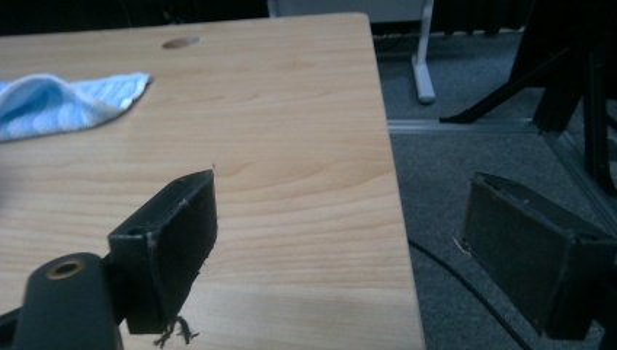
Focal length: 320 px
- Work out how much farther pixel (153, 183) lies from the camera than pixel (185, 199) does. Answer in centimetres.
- 12.7 cm more distance.
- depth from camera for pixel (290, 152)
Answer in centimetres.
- Estimated at 21.8 cm.
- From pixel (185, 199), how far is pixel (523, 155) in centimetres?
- About 133.4 cm.
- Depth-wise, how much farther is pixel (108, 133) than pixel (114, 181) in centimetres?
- 4.9 cm more distance.
